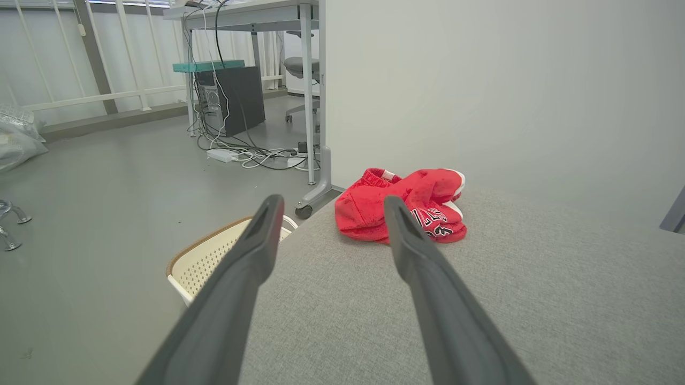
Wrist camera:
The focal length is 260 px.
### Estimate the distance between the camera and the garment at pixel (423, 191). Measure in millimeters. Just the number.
325

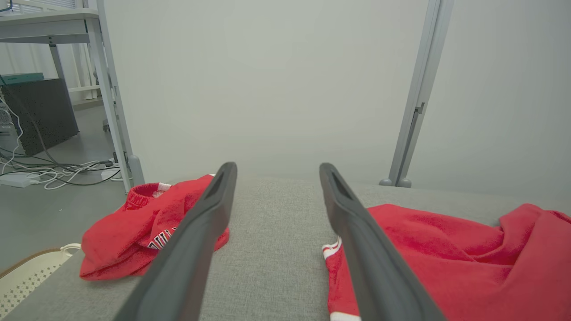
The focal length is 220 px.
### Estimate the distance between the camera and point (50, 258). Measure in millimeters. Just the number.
523

